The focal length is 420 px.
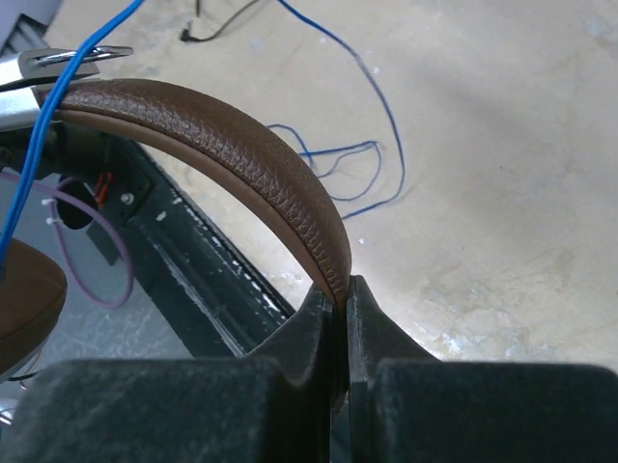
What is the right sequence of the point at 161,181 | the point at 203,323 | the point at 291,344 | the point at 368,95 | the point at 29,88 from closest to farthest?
1. the point at 291,344
2. the point at 29,88
3. the point at 368,95
4. the point at 203,323
5. the point at 161,181

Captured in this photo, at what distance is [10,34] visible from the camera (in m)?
0.677

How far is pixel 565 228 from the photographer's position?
0.316 metres

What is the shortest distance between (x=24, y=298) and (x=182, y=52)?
0.432 m

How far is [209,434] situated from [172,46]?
576 millimetres

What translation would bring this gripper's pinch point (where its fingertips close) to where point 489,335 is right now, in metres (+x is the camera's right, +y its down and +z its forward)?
(0.139, 0.069, 0.187)

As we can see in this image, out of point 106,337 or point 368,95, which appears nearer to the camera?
point 368,95

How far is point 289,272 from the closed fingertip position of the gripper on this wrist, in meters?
0.282

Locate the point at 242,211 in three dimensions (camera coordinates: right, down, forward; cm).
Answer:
(-7.0, -2.1, 46.2)

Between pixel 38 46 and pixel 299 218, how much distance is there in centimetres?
71.7

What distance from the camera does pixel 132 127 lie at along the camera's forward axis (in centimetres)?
10.7

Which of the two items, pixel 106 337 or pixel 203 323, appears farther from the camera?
pixel 106 337

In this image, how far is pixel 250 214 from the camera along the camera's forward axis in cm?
45.7

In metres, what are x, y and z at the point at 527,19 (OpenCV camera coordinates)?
(0.186, -0.181, 0.343)

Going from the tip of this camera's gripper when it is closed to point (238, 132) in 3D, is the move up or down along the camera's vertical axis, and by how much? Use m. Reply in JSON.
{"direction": "up", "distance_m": 0.043}

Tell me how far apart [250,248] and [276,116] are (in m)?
0.143

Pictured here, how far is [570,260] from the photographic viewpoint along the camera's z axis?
31.3 cm

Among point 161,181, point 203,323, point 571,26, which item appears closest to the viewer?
point 571,26

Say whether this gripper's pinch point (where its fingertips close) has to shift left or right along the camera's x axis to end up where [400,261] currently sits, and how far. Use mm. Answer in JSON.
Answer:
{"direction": "right", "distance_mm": 72}

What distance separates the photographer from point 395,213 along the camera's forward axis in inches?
15.05

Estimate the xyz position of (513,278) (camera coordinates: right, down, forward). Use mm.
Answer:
(168, 38, 331)

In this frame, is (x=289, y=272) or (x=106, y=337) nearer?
(x=289, y=272)

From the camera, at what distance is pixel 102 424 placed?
3.2 centimetres

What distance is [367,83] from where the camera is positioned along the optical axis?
40.6cm

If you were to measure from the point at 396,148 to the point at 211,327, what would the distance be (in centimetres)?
26.7

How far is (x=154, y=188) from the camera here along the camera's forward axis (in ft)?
1.693

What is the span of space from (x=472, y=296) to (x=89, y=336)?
0.463 m
